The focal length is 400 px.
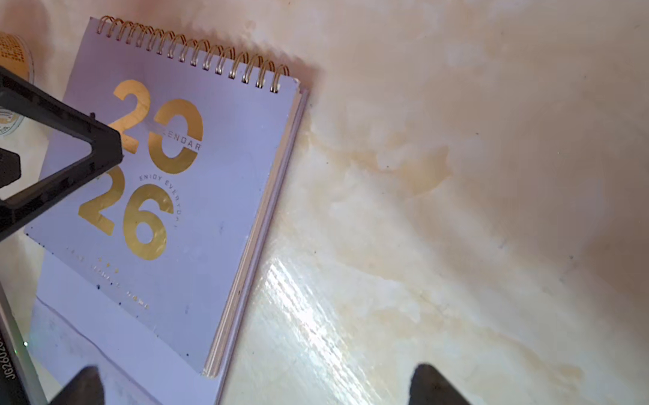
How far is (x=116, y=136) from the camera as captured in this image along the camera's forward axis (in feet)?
0.607

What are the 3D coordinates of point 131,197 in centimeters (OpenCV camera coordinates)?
(-10.5, -0.2, 20.4)

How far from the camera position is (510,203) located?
0.163 metres

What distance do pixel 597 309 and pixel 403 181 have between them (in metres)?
0.073

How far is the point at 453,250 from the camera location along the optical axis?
17.0 cm

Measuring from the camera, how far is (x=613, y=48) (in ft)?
0.493

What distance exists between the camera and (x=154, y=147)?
200mm

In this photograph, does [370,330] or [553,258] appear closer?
[553,258]

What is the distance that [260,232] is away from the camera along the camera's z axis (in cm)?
18.9

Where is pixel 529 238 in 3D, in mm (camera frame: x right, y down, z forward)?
(71, 11, 161)

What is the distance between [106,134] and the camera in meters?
0.179

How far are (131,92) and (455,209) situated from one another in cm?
17.1

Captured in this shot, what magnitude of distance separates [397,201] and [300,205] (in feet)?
0.142

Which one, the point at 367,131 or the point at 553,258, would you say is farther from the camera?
the point at 367,131

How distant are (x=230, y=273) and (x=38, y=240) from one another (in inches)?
5.35

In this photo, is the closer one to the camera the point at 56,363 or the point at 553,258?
the point at 553,258

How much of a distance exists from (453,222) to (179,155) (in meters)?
0.128

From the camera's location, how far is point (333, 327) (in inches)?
7.34

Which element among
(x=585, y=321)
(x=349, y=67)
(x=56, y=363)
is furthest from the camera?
(x=56, y=363)

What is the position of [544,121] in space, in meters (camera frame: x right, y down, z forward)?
(0.075, -0.028, 0.157)

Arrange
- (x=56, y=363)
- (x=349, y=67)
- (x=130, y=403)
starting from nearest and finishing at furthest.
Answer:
1. (x=349, y=67)
2. (x=130, y=403)
3. (x=56, y=363)

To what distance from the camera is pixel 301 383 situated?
0.192 m

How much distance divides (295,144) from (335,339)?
8.3cm
